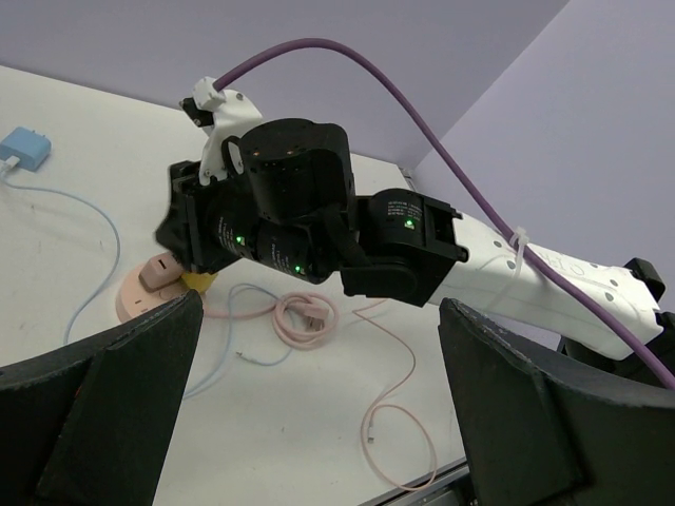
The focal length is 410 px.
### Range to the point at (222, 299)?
574 mm.

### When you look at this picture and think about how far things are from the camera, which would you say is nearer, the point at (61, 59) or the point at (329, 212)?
The point at (329, 212).

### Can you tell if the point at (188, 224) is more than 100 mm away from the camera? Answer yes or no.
Yes.

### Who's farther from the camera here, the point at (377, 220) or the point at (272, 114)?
The point at (272, 114).

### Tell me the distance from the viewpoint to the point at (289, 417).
526 mm.

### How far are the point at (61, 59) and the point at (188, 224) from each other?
480 mm.

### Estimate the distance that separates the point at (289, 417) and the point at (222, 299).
183 mm.

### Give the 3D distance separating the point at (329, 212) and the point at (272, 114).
635 mm.

